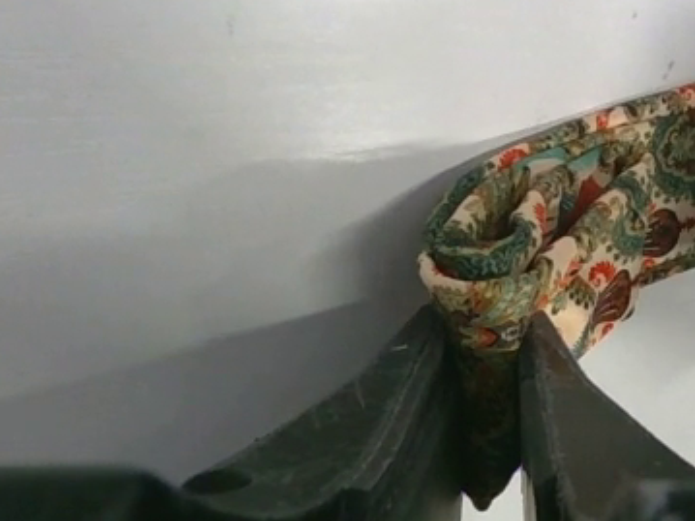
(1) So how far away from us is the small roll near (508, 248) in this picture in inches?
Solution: 5.3 inches.
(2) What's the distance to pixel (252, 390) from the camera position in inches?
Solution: 5.6 inches.
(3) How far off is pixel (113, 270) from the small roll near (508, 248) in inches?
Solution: 2.3 inches.
